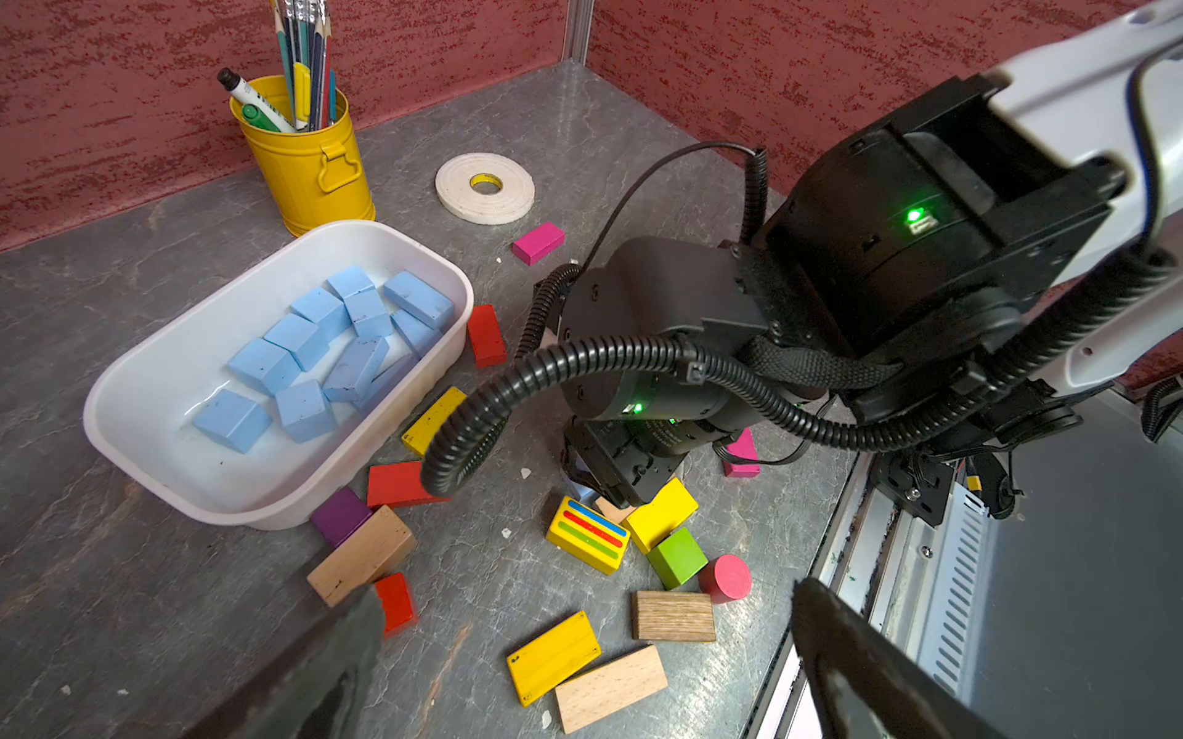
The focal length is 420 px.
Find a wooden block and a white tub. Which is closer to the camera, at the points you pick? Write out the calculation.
Wooden block: at (630, 678), depth ≈ 28.2 cm
White tub: at (265, 488), depth ≈ 31.1 cm
Comparison: 28.2 < 31.1
Closer: wooden block
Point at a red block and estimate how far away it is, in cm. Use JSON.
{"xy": [487, 340], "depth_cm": 40.5}
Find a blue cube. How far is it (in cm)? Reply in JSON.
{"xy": [231, 419], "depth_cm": 30.5}
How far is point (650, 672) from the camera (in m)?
0.286
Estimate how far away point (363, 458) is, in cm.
31.4
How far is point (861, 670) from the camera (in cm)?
7.2
